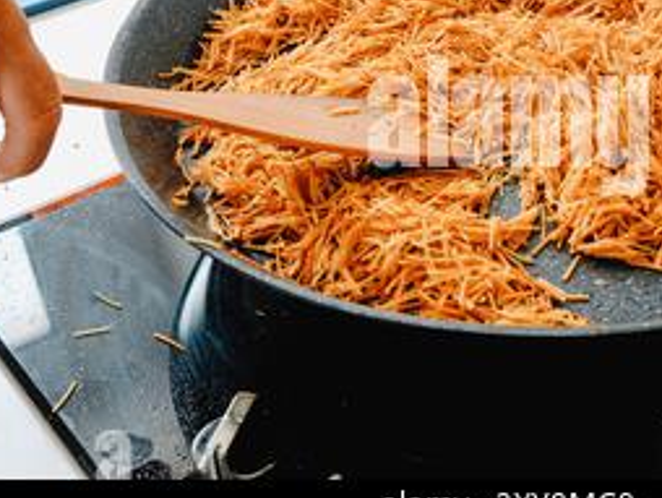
What distance is the wooden spoon located at [272, 118] from the camera at in millimeters? Digits only.
Answer: 719
